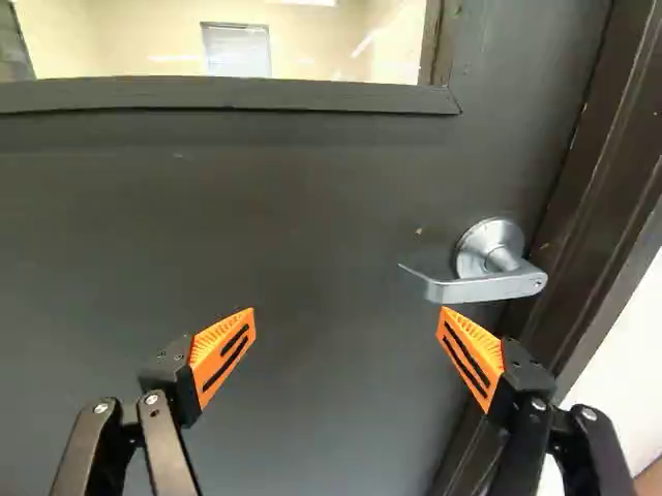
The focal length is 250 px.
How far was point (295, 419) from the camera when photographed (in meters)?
0.38

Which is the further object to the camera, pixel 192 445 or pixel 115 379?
pixel 192 445

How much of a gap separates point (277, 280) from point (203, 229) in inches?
3.42

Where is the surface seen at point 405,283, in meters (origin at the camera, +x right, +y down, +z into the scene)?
(0.081, 0.031, 0.300)

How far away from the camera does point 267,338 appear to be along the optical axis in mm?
301

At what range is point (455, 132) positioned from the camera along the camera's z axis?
23.0cm

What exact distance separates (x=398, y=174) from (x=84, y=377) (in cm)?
42.0

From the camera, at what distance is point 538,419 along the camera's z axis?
9.7 cm

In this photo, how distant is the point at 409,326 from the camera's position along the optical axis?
334mm

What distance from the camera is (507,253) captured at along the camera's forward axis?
267 mm

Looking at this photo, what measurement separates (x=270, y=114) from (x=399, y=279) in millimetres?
214

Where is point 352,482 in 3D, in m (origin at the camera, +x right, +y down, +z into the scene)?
(0.028, 0.473, 0.518)

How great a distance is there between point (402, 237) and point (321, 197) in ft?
0.33

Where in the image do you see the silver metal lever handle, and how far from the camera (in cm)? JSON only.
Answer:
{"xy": [481, 288], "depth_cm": 23.1}

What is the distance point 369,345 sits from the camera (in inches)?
13.27

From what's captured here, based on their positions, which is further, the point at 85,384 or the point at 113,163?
the point at 85,384

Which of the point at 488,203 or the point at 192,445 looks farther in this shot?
the point at 192,445

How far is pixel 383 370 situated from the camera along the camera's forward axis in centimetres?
36.5
